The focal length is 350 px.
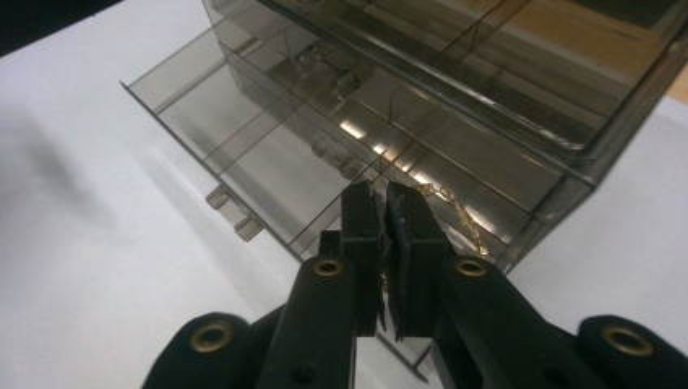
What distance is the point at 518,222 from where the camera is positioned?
141 millimetres

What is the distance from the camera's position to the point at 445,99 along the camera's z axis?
12.8 cm

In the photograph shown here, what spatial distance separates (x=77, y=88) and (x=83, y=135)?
2.31 inches

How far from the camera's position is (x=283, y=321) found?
0.058 m

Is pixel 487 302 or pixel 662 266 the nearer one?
pixel 487 302

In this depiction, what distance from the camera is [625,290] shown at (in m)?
0.188

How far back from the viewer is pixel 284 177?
24.0 centimetres

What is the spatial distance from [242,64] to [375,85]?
12.2cm

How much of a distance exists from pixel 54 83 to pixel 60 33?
0.075 meters

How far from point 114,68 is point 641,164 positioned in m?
0.414

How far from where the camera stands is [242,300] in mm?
200

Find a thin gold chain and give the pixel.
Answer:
(464, 219)

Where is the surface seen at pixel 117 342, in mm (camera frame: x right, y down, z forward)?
(-124, 82, 192)

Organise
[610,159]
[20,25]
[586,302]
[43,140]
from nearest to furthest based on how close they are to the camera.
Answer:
[610,159] < [586,302] < [43,140] < [20,25]

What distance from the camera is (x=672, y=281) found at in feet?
0.621

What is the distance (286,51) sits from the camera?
7.23 inches

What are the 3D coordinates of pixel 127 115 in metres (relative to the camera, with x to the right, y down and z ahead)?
(-0.172, -0.062, 0.278)
